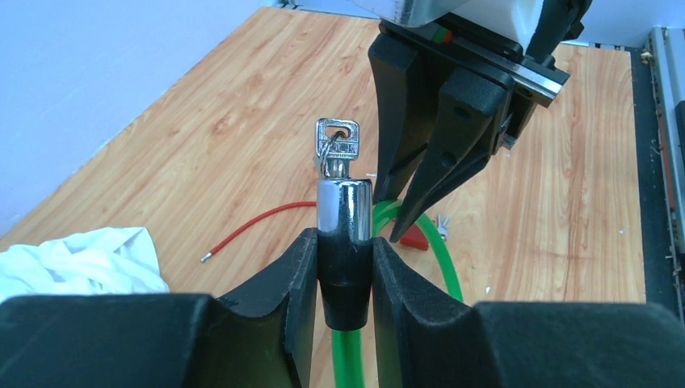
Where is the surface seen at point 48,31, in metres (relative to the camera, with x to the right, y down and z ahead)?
(-0.371, -0.205, 0.426)

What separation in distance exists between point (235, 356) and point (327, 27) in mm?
726

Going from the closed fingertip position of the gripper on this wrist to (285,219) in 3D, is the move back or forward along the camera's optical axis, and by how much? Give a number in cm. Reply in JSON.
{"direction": "forward", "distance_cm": 26.6}

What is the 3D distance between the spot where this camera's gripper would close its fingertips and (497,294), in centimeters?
25.2

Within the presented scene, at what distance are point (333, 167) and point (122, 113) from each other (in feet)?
1.802

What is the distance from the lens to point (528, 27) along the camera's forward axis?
0.401ft

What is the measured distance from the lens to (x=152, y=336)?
0.033 meters

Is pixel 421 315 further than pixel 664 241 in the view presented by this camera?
No

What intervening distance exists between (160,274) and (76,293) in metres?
0.092

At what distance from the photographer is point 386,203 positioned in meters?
0.208

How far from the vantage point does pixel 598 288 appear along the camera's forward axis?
33.5cm

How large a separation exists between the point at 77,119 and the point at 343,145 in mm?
525

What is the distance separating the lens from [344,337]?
133 mm

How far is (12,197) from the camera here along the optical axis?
1.429ft

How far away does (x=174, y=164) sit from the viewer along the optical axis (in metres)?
0.487

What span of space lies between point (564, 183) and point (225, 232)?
1.332 ft

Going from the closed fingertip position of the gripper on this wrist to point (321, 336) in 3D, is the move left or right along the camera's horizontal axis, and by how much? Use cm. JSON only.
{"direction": "left", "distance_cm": 2.5}

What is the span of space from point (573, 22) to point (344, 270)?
0.507ft

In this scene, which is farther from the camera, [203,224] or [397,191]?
[203,224]

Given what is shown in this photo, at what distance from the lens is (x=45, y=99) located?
17.39 inches

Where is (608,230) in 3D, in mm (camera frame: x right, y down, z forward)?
(280, 36, 371)

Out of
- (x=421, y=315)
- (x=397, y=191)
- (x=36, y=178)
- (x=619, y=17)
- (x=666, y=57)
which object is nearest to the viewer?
(x=421, y=315)

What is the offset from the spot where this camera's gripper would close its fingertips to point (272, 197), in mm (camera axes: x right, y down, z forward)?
(-94, -18, 287)

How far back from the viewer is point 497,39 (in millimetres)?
125

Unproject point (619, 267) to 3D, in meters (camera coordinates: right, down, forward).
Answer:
(0.272, 0.070, 0.345)

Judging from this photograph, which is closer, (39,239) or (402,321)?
(402,321)

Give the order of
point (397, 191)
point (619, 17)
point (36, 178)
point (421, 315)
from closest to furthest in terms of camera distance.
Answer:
1. point (421, 315)
2. point (397, 191)
3. point (36, 178)
4. point (619, 17)
